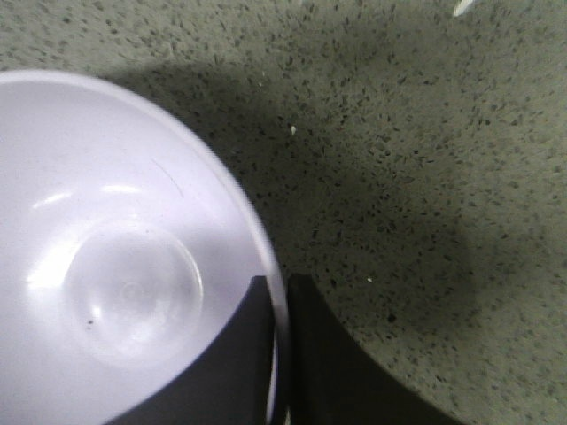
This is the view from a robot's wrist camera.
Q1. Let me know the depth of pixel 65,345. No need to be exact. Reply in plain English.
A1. Pixel 65,345 is at a depth of 16 centimetres.

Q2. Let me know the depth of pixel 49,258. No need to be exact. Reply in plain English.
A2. Pixel 49,258 is at a depth of 16 centimetres.

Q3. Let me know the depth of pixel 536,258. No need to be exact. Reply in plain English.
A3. Pixel 536,258 is at a depth of 18 centimetres.

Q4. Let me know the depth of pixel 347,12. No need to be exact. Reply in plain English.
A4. Pixel 347,12 is at a depth of 18 centimetres.

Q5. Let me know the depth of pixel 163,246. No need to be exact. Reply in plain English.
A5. Pixel 163,246 is at a depth of 16 centimetres.

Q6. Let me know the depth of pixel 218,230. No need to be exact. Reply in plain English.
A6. Pixel 218,230 is at a depth of 15 centimetres.

